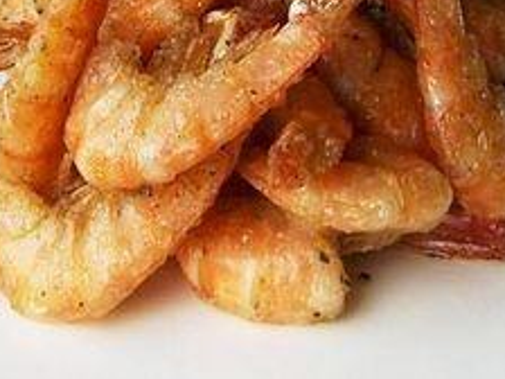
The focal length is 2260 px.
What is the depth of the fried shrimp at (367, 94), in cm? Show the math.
Edges: (328, 50), (430, 157)
Real size ≈ 3.4 cm
Size in pixels = √((430 − 328)² + (157 − 50)²) = 148 px
Depth = focal length × real size ÷ size in pixels = 2260 × 3.4 ÷ 148 = 51.9 cm
